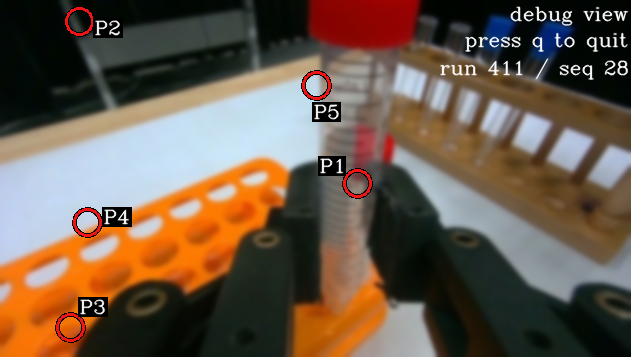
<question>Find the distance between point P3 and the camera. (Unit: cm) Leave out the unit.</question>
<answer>13.2</answer>
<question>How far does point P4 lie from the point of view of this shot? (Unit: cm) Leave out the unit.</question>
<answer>23.6</answer>
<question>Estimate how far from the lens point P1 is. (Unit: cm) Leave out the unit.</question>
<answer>7.1</answer>
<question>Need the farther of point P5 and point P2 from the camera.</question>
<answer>point P2</answer>
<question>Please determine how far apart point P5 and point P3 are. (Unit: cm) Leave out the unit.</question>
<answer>35.6</answer>
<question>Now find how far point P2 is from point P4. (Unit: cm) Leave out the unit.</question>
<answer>144.6</answer>
